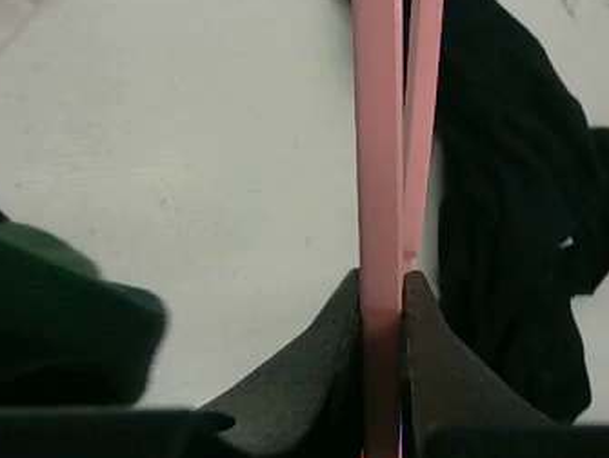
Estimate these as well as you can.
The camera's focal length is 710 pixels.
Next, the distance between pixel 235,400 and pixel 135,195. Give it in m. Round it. Around 0.35 m.
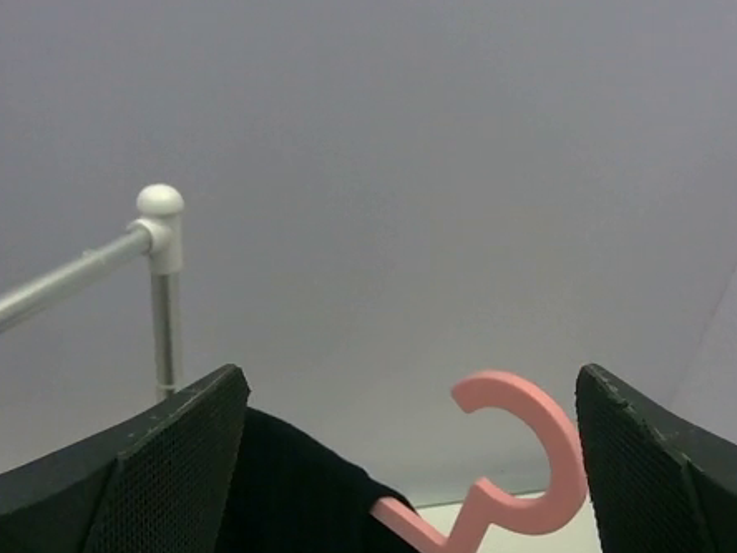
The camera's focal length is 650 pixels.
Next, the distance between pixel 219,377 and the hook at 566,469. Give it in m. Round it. Around 0.18 m.
